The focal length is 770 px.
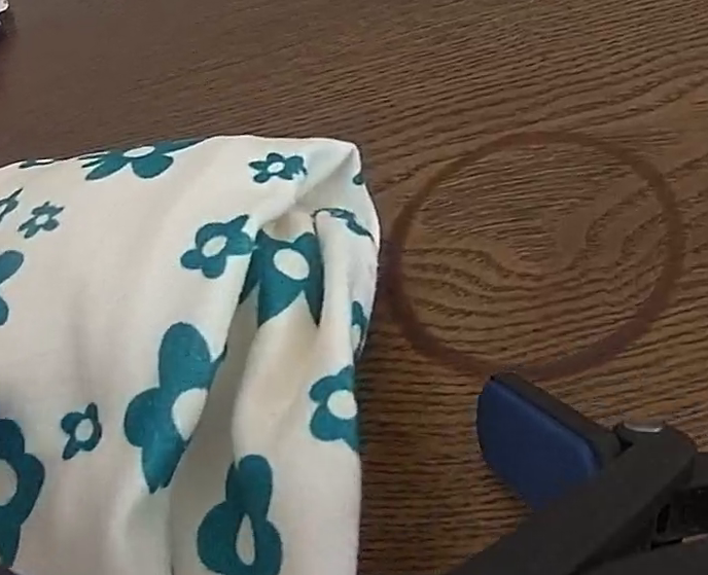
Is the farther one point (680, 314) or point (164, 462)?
point (680, 314)

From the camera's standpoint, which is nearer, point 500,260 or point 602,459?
point 602,459

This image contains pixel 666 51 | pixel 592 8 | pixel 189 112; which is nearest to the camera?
pixel 666 51

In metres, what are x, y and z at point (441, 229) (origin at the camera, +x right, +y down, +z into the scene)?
(0.024, -0.015, 0.205)

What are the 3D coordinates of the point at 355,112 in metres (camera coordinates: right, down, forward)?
(0.001, -0.057, 0.247)

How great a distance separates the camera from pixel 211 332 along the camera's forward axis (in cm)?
13.5

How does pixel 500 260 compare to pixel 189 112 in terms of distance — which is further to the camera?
pixel 189 112

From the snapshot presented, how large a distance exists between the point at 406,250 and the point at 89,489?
108 millimetres

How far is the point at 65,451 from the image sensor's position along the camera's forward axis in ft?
0.449

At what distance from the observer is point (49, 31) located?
381 millimetres

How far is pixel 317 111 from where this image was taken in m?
0.254

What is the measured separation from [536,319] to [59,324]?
0.107 meters

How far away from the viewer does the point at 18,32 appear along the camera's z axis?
1.312 ft

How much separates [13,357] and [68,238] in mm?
29

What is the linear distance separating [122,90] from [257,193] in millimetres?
185

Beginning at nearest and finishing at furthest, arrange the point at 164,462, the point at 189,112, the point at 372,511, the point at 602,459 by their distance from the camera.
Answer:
the point at 602,459 → the point at 164,462 → the point at 372,511 → the point at 189,112

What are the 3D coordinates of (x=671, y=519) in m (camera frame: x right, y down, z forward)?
(0.037, 0.027, 0.081)

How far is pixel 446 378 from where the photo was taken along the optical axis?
178mm

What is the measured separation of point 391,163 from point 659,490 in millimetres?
163

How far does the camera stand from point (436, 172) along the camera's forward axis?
218mm

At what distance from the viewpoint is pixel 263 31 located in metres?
0.298

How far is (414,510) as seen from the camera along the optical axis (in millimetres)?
160

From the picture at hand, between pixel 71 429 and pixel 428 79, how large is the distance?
162 millimetres
